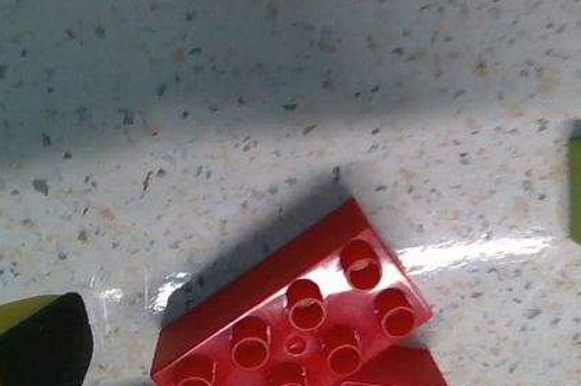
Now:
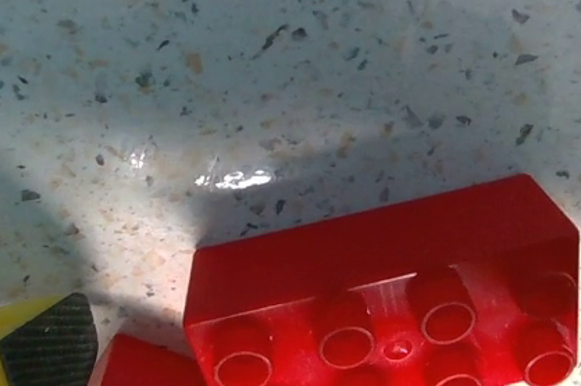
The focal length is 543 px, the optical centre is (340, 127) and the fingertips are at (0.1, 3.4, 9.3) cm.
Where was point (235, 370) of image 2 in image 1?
out of view
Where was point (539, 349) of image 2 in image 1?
[386, 309]
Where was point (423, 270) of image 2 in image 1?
[291, 285]
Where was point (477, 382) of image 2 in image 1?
[354, 348]
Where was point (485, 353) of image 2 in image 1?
[353, 327]
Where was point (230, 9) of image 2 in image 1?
[114, 176]
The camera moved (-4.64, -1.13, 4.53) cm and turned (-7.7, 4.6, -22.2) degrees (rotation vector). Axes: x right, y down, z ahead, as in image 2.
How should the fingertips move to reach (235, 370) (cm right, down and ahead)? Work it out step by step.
Match in image 1: out of view, so can't triangulate
Depth ≈ 8.3 cm
Right of the camera = (x - centre x) × depth / focal length = (235 - 340) × 8.3 / 543 = -1.6 cm
Down from the camera = (y - centre y) × depth / focal length = (370 - 127) × 8.3 / 543 = 3.7 cm
From the fingertips = (right, down, depth) - fingertips = (-1.6, 3.7, 8.3) - (0.1, 3.4, 9.3) = (-1.7, 0.3, -1.0) cm
Would the fingertips close on that exact spot? yes
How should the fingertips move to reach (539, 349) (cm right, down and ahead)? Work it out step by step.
Match in image 1: (386, 309)
Lens distortion: small
Without the rotation = (386, 309) rotated by (7.7, -4.6, 22.2) degrees = (286, 228)
Parallax in x = 286 - 539 = -253 px
Pixels from centre = 286 - 340 = -54 px
Depth = (focal length × move right - pixels from centre × move ahead) / parallax = (543 × (-4.64) - (-54) × 4.53) / (-253) = (-2519.52 - (-244.62)) / (-253) = -2274.9 / (-253) = 9.0 cm
Right of the camera = (x - centre x) × depth / focal length = (539 - 340) × 9.0 / 543 = 3.3 cm
Down from the camera = (y - centre y) × depth / focal length = (349 - 127) × 9.0 / 543 = 3.7 cm
From the fingertips = (right, down, depth) - fingertips = (3.3, 3.7, 9.0) - (0.1, 3.4, 9.3) = (3.2, 0.3, -0.3) cm
Would the fingertips close on that exact spot? maybe
